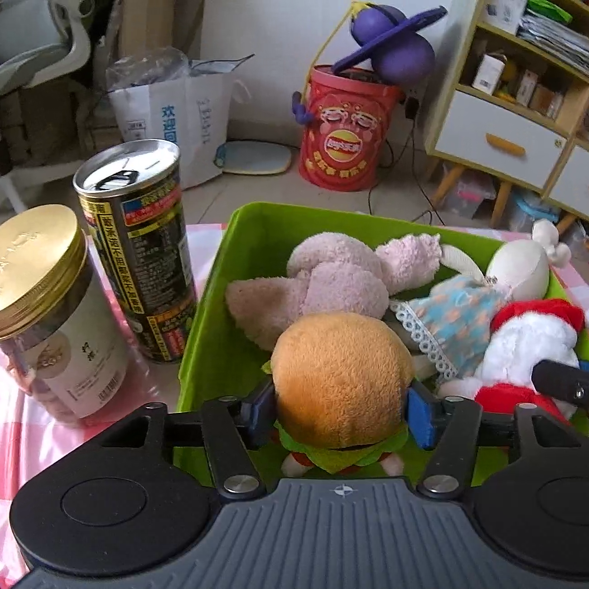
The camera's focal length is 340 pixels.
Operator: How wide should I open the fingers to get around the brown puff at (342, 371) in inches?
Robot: I'd estimate 2.2 inches.
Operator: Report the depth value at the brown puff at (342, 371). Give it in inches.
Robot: Estimated at 4.8 inches.
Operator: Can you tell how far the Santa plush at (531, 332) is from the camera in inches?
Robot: Its depth is about 6.6 inches.
